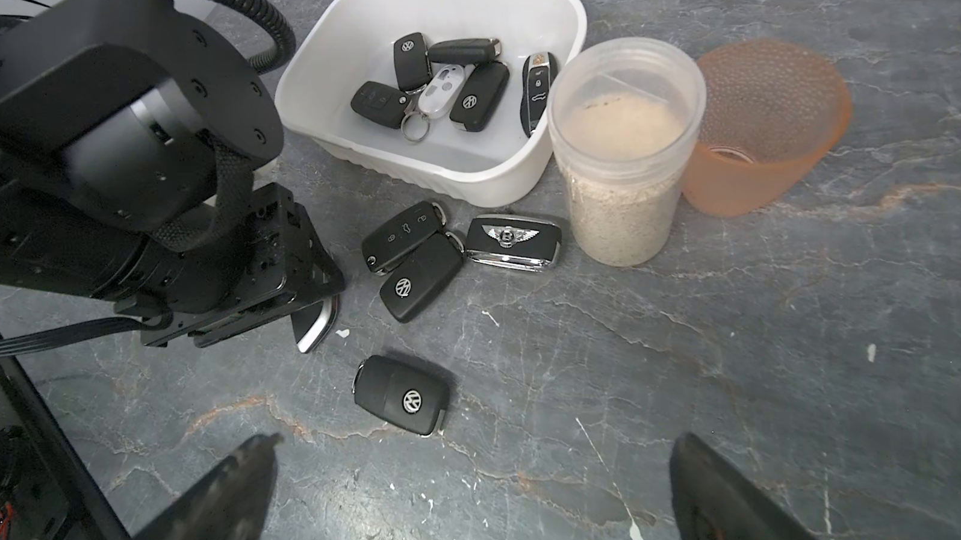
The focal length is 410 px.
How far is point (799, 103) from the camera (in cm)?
22.0
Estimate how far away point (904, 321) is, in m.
0.210
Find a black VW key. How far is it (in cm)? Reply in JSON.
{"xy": [419, 280], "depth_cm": 29.0}
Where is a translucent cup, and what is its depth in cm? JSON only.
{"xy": [627, 95], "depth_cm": 17.5}
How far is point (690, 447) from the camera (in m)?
0.087
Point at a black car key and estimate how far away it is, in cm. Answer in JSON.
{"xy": [398, 393], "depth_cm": 26.0}
